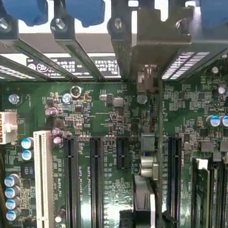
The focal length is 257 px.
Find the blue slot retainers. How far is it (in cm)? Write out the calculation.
Pixel: (83, 0)
Endpoints: (65, 4), (105, 4)
Size in pixels = 105 − 65 = 40 px
True size ≈ 1.2 cm
Depth = focal length × true size ÷ size in pixels = 257 × 1.2 ÷ 40 = 7.7 cm
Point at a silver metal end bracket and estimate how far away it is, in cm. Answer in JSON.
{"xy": [151, 41], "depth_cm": 9.2}
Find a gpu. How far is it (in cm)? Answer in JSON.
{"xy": [145, 201], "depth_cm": 13.9}
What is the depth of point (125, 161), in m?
0.203
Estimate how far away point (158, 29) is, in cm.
9.1
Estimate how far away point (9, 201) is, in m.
0.199
